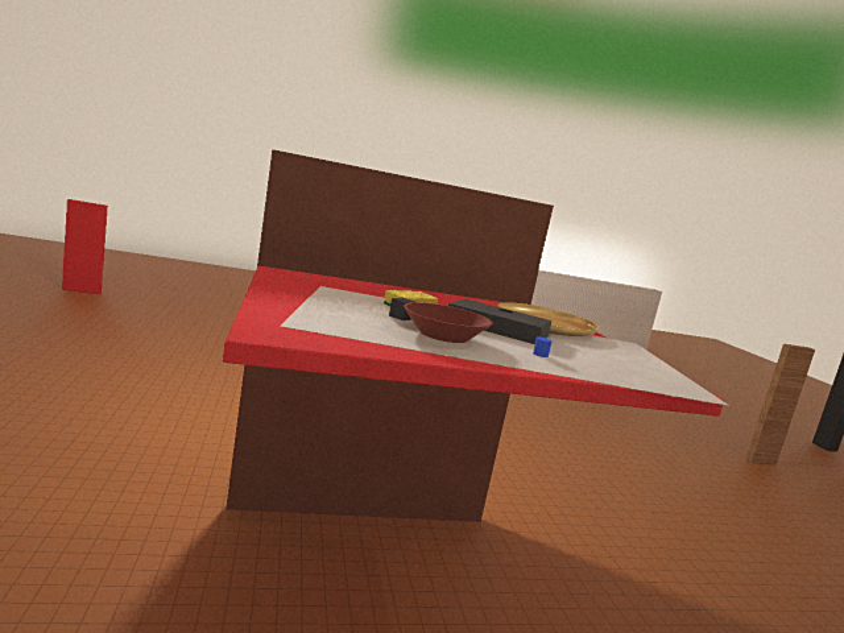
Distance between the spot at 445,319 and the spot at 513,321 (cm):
12.8
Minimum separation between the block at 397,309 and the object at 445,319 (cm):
1.5
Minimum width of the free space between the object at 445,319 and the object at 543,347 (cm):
7.7
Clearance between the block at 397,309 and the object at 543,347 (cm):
22.5
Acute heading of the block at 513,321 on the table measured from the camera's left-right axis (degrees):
24
